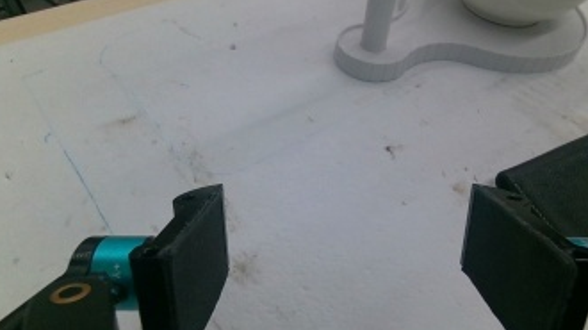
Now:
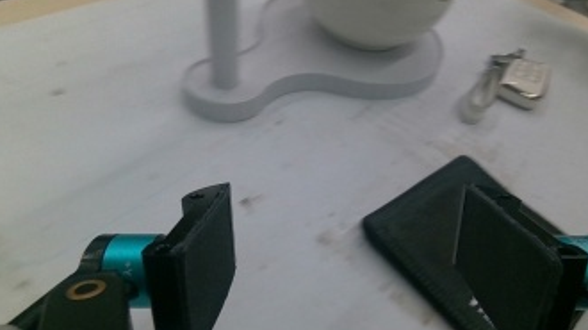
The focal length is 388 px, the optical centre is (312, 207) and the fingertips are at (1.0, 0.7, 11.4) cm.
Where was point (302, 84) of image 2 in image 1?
[441, 53]
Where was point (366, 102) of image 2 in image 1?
[502, 74]
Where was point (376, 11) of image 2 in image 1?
out of view
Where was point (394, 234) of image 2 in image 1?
[529, 189]
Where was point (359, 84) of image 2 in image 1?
[497, 56]
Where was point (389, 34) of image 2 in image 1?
[531, 10]
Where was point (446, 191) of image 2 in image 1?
[584, 158]
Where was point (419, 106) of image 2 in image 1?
[556, 82]
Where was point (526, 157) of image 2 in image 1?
out of view
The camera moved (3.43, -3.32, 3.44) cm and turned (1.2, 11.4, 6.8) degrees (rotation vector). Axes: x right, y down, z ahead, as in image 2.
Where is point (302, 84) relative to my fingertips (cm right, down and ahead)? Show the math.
Same point in image 1: (441, 53)
Lens distortion: small
Without the rotation = (441, 53) rotated by (-1.2, -11.4, -6.8) degrees = (342, 59)
Shift in x = 342 − 302 = 40 px
Pixels from centre = 342 − 312 = 30 px
Depth = (focal length × move right − pixels from centre × move ahead) / shift = (388 × 3.43 − 30 × 3.44) / 40 = (1330.84 − 103.2) / 40 = 1227.64 / 40 = 30.7 cm
Right of the camera = (x − centre x) × depth / focal length = (302 − 312) × 30.7 / 388 = -0.8 cm
Down from the camera = (y − centre y) × depth / focal length = (84 − 207) × 30.7 / 388 = -9.7 cm
Offset = (right, down, depth) − fingertips = (-0.8, -9.7, 30.7) − (1.0, 0.7, 11.4) = (-1.8, -10.4, 19.3) cm
Would closing now pinch that exact spot? no
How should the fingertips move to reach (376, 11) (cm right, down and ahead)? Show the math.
Same point in image 1: out of view, so can't triangulate
Depth ≈ 28.3 cm
Right of the camera ≈ 4.8 cm
Down from the camera ≈ -14.4 cm
Offset = (right, down, depth) − fingertips = (4.8, -14.4, 28.3) − (1.0, 0.7, 11.4) = (3.8, -15.1, 16.9) cm
Would closing now pinch that exact spot? no
